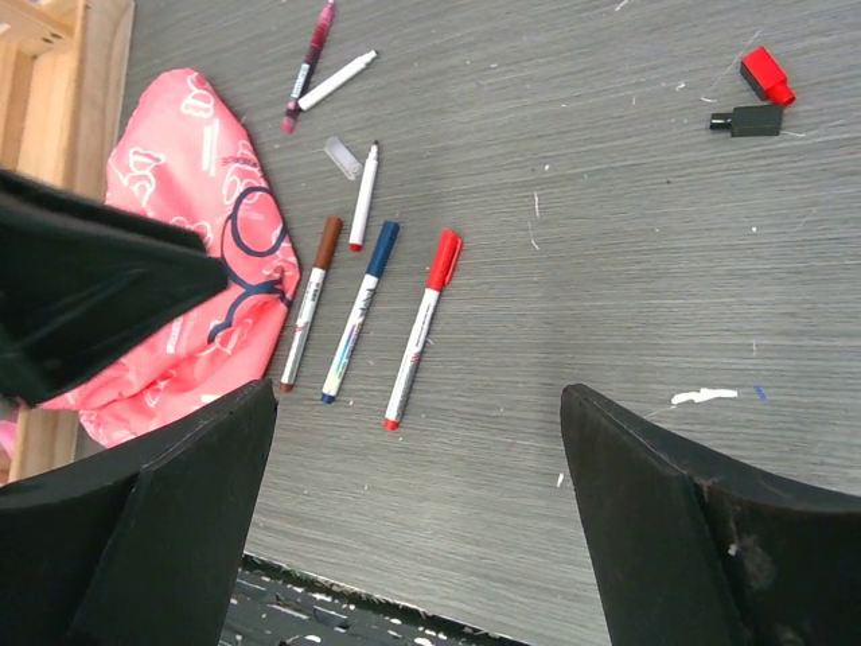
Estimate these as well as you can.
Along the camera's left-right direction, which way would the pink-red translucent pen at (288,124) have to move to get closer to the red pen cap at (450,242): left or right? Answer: right
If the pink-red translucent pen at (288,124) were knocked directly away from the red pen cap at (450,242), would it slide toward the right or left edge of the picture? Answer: left
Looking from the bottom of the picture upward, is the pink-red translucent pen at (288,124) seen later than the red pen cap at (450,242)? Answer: yes
